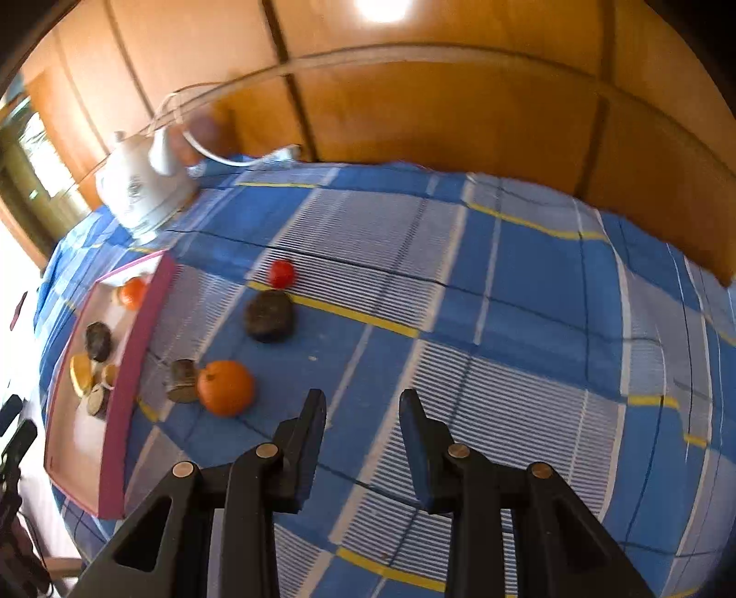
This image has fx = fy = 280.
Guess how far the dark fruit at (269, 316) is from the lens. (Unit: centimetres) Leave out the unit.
20.3

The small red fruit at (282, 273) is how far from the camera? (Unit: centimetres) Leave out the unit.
22.8

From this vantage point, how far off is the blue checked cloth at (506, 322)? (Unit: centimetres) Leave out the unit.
19.0

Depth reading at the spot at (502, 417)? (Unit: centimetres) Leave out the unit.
15.8

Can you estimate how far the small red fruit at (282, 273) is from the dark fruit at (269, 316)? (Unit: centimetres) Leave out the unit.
4.4

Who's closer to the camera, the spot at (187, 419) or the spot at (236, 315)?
spot at (187, 419)

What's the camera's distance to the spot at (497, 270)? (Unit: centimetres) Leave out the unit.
21.4

